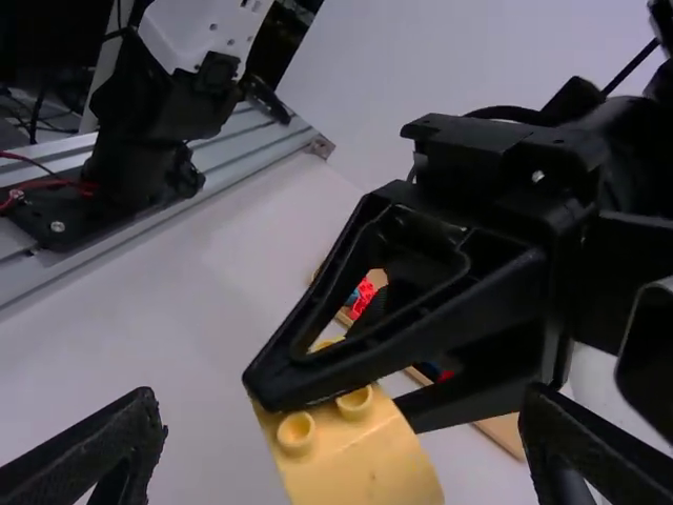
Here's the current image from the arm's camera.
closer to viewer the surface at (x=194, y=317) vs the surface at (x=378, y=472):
the surface at (x=378, y=472)
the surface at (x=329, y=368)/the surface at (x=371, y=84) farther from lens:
the surface at (x=371, y=84)
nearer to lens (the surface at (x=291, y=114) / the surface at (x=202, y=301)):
the surface at (x=202, y=301)
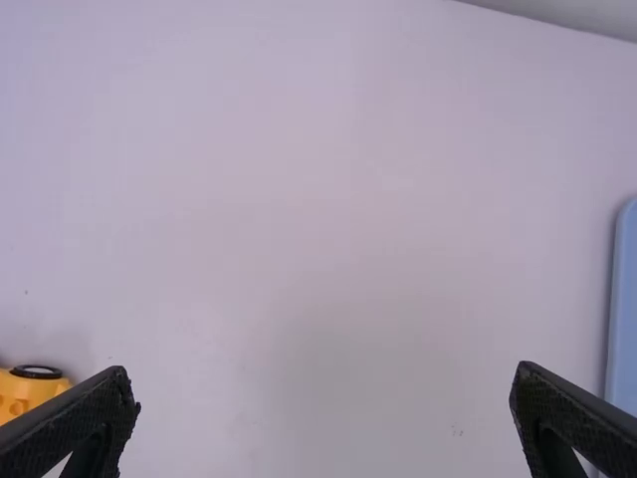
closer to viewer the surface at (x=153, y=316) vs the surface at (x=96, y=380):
the surface at (x=96, y=380)
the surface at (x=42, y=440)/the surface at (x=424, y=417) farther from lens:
the surface at (x=424, y=417)
